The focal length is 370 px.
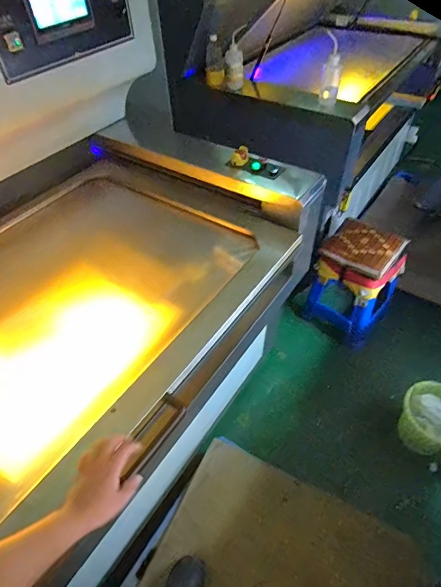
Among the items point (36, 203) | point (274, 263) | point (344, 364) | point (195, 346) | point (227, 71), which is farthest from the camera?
point (344, 364)

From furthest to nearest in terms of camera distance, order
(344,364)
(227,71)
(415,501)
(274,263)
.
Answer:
(344,364) → (227,71) → (415,501) → (274,263)

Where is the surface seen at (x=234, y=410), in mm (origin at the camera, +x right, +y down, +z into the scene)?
(71, 570, 1809)

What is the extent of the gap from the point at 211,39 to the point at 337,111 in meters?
0.628

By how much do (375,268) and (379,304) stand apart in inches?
13.70

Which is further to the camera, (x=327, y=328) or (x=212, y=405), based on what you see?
(x=327, y=328)

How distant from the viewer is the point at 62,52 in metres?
0.982

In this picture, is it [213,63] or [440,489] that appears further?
[213,63]

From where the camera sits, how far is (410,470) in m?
1.552

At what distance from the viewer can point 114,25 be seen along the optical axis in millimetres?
1073

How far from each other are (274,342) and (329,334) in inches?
11.54

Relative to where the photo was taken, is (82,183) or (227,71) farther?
(227,71)

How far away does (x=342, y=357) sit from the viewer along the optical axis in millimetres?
1892

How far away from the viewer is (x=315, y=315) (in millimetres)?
1992

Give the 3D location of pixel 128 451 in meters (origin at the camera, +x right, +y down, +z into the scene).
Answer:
(-0.158, 0.271, 0.634)

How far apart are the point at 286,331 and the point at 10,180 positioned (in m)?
1.425

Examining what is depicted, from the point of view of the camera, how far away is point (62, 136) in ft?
4.095

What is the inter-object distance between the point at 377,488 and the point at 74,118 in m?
1.842

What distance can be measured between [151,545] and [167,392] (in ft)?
2.830

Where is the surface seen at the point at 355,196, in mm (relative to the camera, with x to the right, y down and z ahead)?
(880, -633, 2407)

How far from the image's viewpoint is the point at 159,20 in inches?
64.70

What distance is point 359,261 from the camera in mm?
1636

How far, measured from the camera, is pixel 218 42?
162.3 cm
